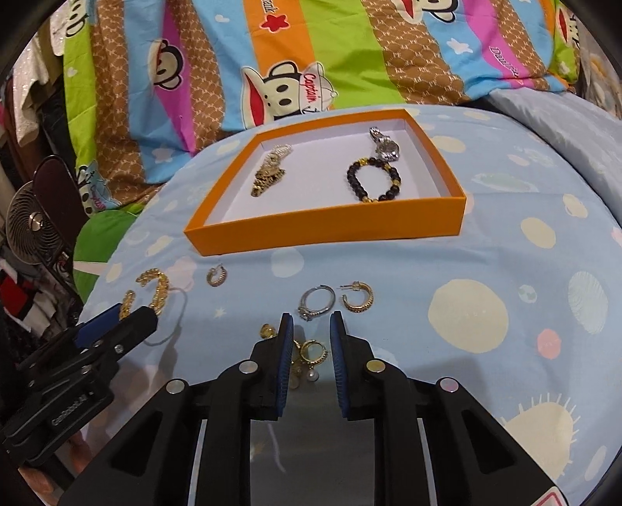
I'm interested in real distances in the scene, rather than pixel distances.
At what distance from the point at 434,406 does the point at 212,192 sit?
235mm

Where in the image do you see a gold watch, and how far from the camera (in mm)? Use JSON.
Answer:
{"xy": [270, 171], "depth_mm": 242}

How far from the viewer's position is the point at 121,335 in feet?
0.33

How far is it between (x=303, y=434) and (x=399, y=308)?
84 mm

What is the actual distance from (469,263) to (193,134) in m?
0.67

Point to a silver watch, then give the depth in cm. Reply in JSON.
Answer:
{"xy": [385, 146], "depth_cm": 22.4}

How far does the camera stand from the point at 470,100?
1.047 feet

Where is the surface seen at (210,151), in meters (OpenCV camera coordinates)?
(-0.206, -0.222, 0.417)

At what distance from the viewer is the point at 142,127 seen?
42.8 centimetres

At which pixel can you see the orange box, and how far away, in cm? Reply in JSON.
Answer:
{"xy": [327, 230], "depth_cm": 15.6}

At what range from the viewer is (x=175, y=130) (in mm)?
514

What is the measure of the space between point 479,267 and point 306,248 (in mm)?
117

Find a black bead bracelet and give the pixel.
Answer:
(373, 179)

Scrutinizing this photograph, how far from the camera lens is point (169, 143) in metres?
0.52

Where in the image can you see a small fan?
(33, 230)

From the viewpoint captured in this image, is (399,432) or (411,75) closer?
(399,432)

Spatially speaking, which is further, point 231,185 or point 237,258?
point 231,185

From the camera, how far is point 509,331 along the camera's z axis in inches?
3.70

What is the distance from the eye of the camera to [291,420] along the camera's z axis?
102 millimetres

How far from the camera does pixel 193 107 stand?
49.7 centimetres

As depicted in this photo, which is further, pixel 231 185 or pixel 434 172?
pixel 231 185

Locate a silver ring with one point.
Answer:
(317, 302)

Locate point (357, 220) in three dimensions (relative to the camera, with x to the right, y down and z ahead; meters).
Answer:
(0.028, -0.026, 0.146)
